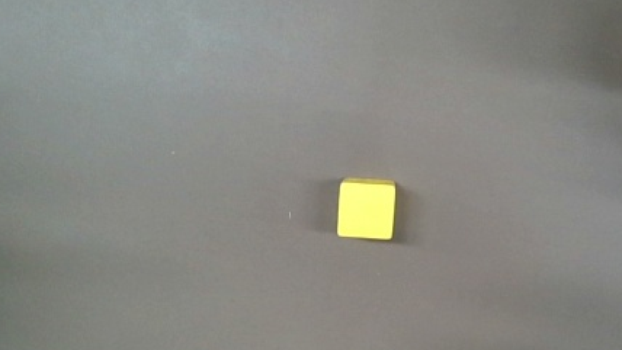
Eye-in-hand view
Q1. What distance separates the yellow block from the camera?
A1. 50.1 cm

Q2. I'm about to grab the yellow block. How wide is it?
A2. 5.0 cm

